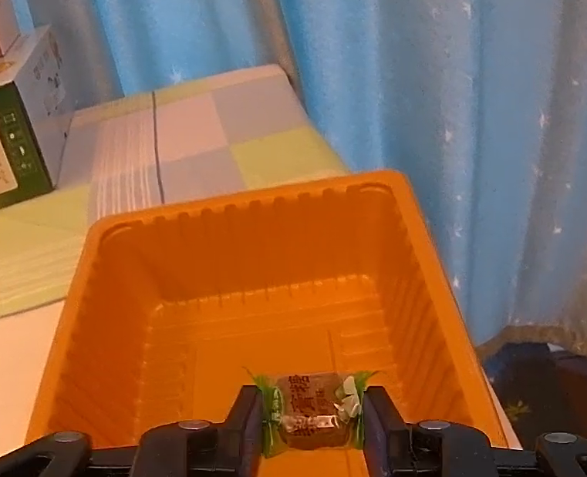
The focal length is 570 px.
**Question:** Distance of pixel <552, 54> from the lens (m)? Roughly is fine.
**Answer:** about 0.79 m

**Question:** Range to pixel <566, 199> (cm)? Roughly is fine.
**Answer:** about 94 cm

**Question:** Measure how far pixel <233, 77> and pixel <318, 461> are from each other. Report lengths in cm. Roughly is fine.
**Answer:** about 57 cm

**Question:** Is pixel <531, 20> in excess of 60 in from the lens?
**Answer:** no

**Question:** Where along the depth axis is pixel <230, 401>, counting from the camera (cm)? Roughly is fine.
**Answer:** about 33 cm

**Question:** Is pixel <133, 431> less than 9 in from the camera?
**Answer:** no

